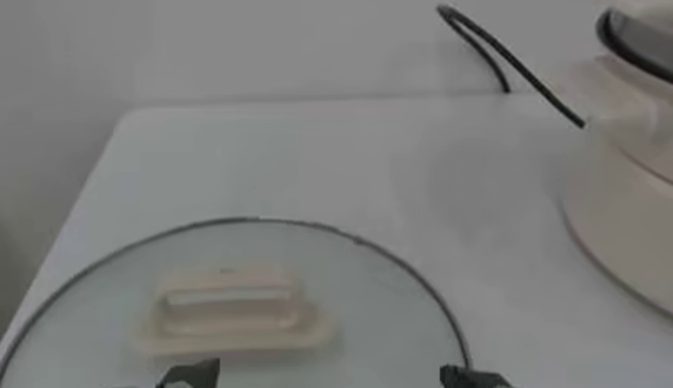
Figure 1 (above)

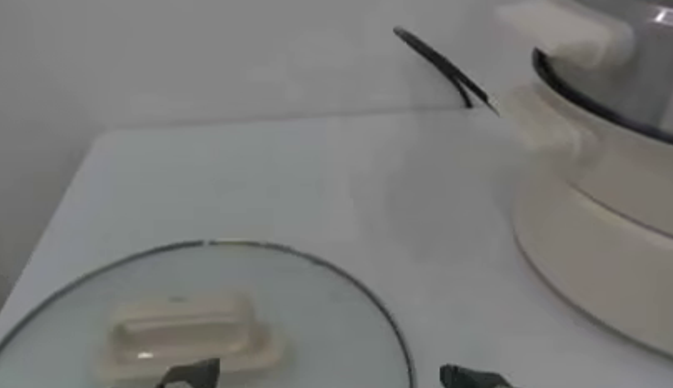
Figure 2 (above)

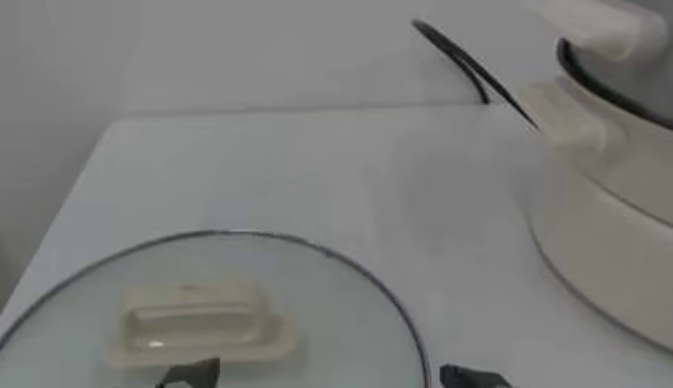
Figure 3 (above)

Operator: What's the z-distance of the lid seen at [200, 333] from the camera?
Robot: 31.8 cm
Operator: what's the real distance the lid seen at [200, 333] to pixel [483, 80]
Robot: 47.2 cm
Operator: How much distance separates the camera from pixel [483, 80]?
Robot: 65.7 cm
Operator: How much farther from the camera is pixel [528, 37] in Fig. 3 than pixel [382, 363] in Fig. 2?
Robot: 29.3 cm
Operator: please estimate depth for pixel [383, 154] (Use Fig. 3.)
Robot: 59.1 cm
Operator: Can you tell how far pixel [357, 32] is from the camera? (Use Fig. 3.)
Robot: 63.0 cm
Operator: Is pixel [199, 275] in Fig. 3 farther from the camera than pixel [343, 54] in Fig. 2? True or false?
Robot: false
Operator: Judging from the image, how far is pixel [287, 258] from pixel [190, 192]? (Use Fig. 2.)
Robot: 14.8 cm
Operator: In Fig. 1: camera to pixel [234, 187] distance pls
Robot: 49.9 cm
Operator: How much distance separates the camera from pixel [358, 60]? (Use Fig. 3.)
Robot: 64.7 cm
